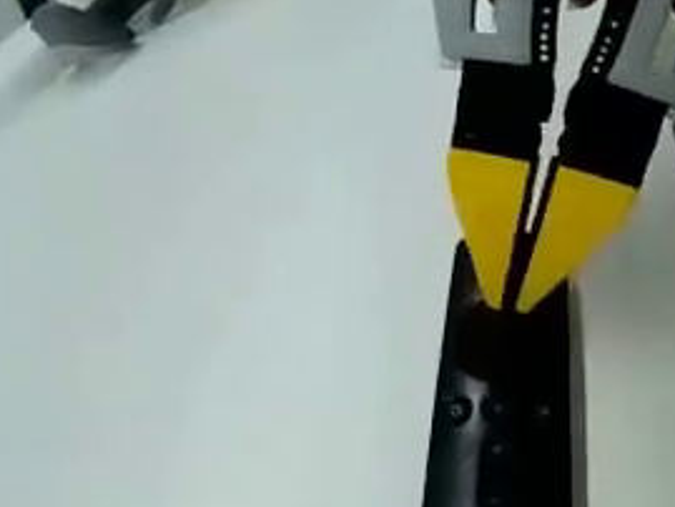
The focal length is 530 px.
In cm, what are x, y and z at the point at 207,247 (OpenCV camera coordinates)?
(-5.9, -0.4, 23.3)

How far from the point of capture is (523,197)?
0.439 ft

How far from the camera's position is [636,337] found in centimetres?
15.1

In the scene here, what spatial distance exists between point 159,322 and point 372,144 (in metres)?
0.129

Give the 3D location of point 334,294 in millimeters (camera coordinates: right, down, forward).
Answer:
(-1, 15, 197)

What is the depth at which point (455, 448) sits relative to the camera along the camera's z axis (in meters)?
0.138

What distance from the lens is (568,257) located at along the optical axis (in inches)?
5.35

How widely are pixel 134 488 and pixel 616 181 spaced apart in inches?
7.02

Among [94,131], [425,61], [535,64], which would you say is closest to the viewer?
[535,64]

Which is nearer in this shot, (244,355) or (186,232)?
(244,355)

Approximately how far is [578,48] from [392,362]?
22.9 centimetres

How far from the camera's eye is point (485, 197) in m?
0.138

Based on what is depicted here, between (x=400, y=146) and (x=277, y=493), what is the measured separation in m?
0.166

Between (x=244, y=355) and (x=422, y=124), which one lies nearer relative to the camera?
(x=244, y=355)

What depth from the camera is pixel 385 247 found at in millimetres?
207

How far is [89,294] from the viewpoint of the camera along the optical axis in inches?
9.26

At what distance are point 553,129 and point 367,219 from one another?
0.101 meters

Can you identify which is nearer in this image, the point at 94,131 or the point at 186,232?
the point at 186,232

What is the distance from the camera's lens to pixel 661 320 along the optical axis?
0.501 ft

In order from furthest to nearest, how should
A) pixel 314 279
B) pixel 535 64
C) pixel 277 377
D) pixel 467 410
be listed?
pixel 314 279 → pixel 277 377 → pixel 467 410 → pixel 535 64

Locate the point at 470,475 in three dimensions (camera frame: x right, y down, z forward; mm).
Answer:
(34, 60, 131)

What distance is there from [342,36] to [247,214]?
0.189 m

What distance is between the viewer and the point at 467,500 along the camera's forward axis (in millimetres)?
127
